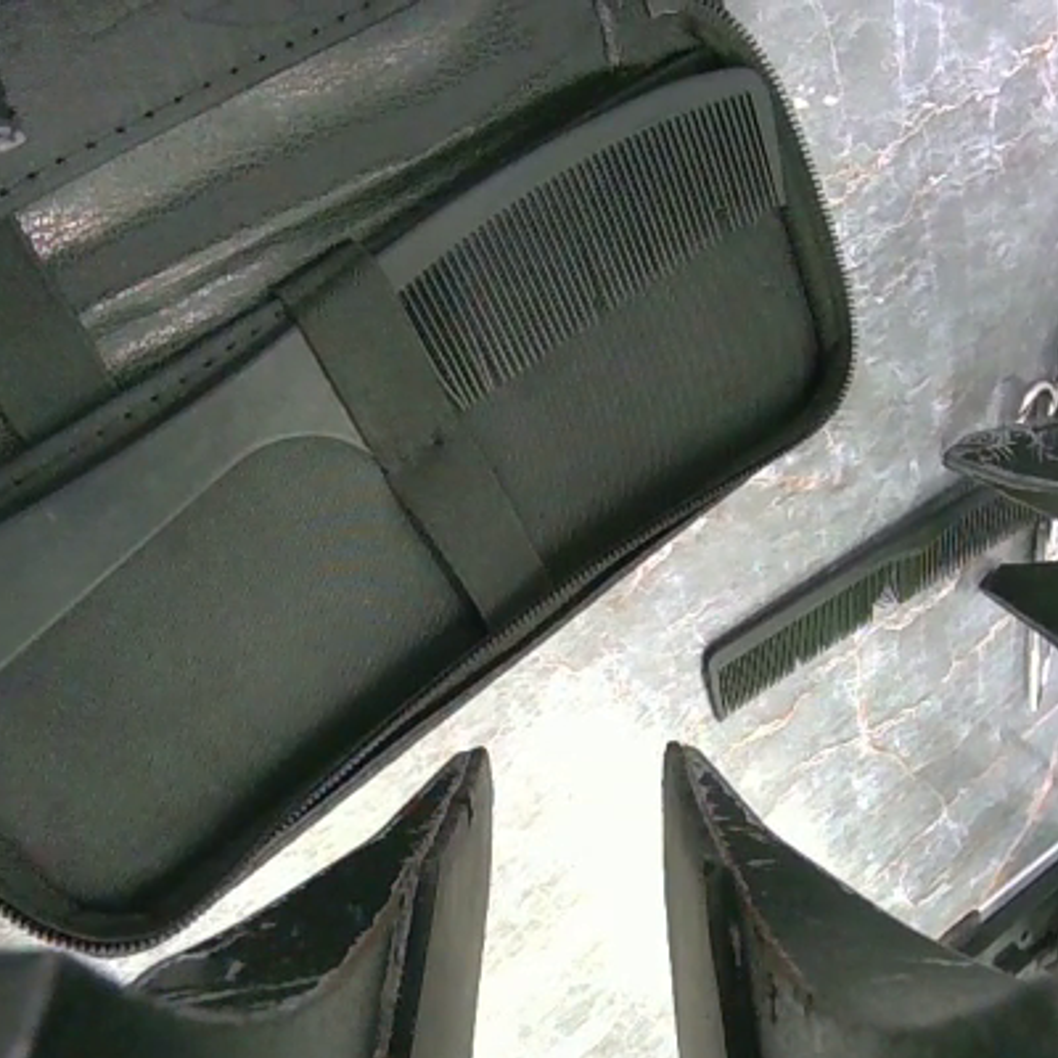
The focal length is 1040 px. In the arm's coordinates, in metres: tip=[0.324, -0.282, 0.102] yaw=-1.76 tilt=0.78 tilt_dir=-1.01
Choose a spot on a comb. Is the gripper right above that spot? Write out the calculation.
Comb: pixel (969, 517)
Going straight down, the gripper lands at: (346, 611)
Gap right in the picture ≈ 0.226 m
Gap up in the picture ≈ -0.019 m (measured in the arm's xy plane; from this camera angle, the point appears above the landing spot)
Picture right, in the arm's axes = (cos(yaw), sin(yaw)) = (cos(-1.76), sin(-1.76)) = (-0.188, -0.982)
Picture up, in the arm's axes = (-sin(yaw), cos(yaw)) = (0.982, -0.188)
Move = gap right * picture right + gap up * picture up = 0.226 * (-0.188, -0.982) + (-0.019) * (0.982, -0.188) = (-0.061, -0.218) m
New position = tip + move = (0.324, -0.282) + (-0.061, -0.218) = (0.263, -0.500) m
Length of the move = sqrt((-0.061)^2 + (-0.218)^2) = 0.226 m
Lined up (within 0.02 m)? 0.226 >= 0.02, so no
